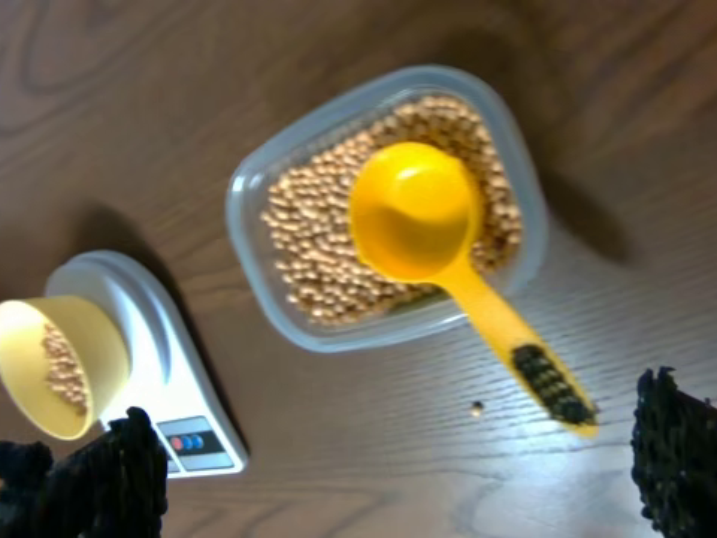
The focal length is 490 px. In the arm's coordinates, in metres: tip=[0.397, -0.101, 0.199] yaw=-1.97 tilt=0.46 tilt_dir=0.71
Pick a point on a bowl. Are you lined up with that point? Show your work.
Bowl: pixel (20, 356)
Where the gripper would land: (503, 282)
Offset right in the picture ≈ -0.395 m
Offset up in the picture ≈ -0.111 m
Picture right, in the arm's axes = (cos(yaw), sin(yaw)) = (cos(-1.97), sin(-1.97)) = (-0.389, -0.921)
Picture up, in the arm's axes = (-sin(yaw), cos(yaw)) = (0.921, -0.389)
Move = offset right × picture right + offset up × picture up = -0.395 × (-0.389, -0.921) + (-0.111) × (0.921, -0.389) = (0.051, 0.407) m
New position = tip + move = (0.397, -0.101) + (0.051, 0.407) = (0.448, 0.306) m
Distance to move = √(0.051² + 0.407²) = 0.410 m
Lined up (within 0.02 m)? 0.410 ≥ 0.02, so no
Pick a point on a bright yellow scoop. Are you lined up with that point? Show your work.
Bright yellow scoop: pixel (416, 209)
Where the gripper would land: (503, 282)
Offset right in the picture ≈ -0.044 m
Offset up in the picture ≈ 0.029 m
Picture right, in the arm's axes = (cos(yaw), sin(yaw)) = (cos(-1.97), sin(-1.97)) = (-0.389, -0.921)
Picture up, in the arm's axes = (-sin(yaw), cos(yaw)) = (0.921, -0.389)
Move = offset right × picture right + offset up × picture up = -0.044 × (-0.389, -0.921) + 0.029 × (0.921, -0.389) = (0.044, 0.029) m
New position = tip + move = (0.397, -0.101) + (0.044, 0.029) = (0.441, -0.072) m
Distance to move = √(0.044² + 0.029²) = 0.053 m
Lined up (within 0.02 m)? 0.053 ≥ 0.02, so no
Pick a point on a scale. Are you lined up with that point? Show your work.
Scale: pixel (169, 389)
Where the gripper would land: (503, 282)
Offset right in the picture ≈ -0.278 m
Offset up in the picture ≈ -0.138 m
Picture right, in the arm's axes = (cos(yaw), sin(yaw)) = (cos(-1.97), sin(-1.97)) = (-0.389, -0.921)
Picture up, in the arm's axes = (-sin(yaw), cos(yaw)) = (0.921, -0.389)
Move = offset right × picture right + offset up × picture up = -0.278 × (-0.389, -0.921) + (-0.138) × (0.921, -0.389) = (-0.019, 0.310) m
New position = tip + move = (0.397, -0.101) + (-0.019, 0.310) = (0.378, 0.209) m
Distance to move = √((-0.019)² + 0.310²) = 0.311 m
Lined up (within 0.02 m)? 0.311 ≥ 0.02, so no
